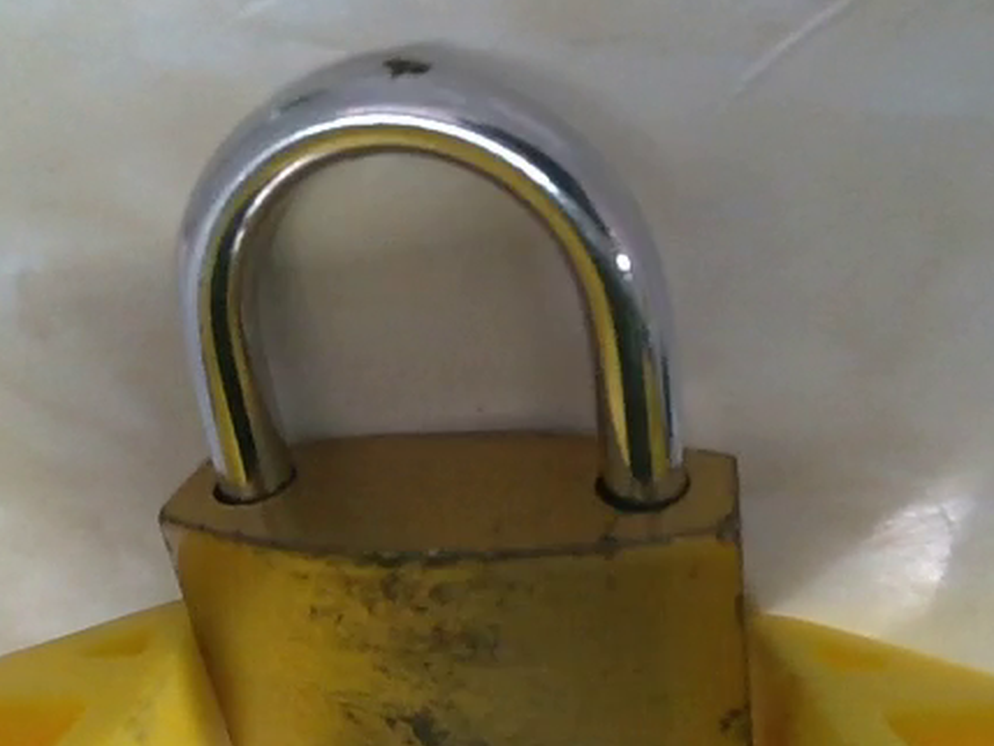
how about the silver shackle @ (x=418, y=103), up or down from the tool axis in the gripper cam?
Answer: Up
How far across, left or right, is the silver shackle @ (x=418, y=103) from the jaws? No need to be exact. Write numbers in words.
Answer: Left by five millimetres
How much should the hand move in the plane normal to the approach direction to point right at the padlock @ (x=471, y=640)? No need to be exact. Write numbers in words.
Answer: Left by one millimetre; up by seventeen millimetres
Report the depth value at the silver shackle @ (x=418, y=103). No need to be exact. Write numbers in words.
Answer: Sixty-three millimetres
